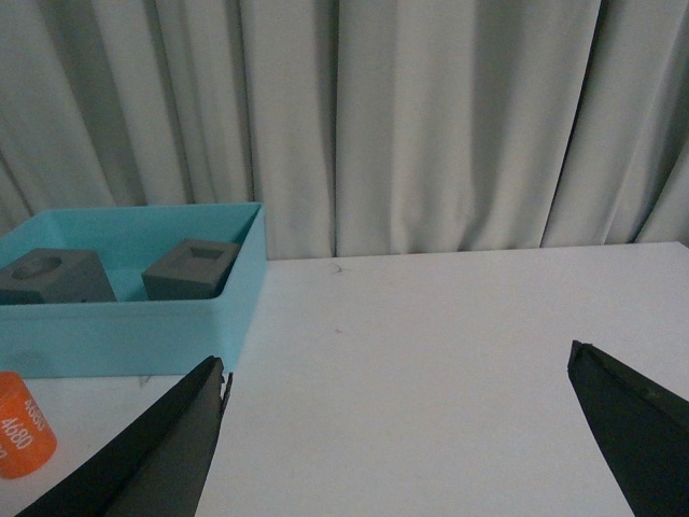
depth of point (139,373)
In centimeters, please. Around 45.4 centimeters.
Could you estimate how far point (385,418) is from the camera? In centimeters, please. Around 40.8 centimeters.
What's the distance to point (208,245) from the camera position? In centimeters, please. Around 52.8 centimeters.
Estimate the camera's range to point (68,198). In centimeters, please. Around 60.3 centimeters.
Estimate the distance from the camera to point (424,415). In centimeters, please. Around 40.9 centimeters.
How far into the scene is point (413,311), counting from the camera? In centimeters, please. Around 54.7 centimeters.
Let me know the depth of point (660,236). In centimeters, please. Around 67.3 centimeters.
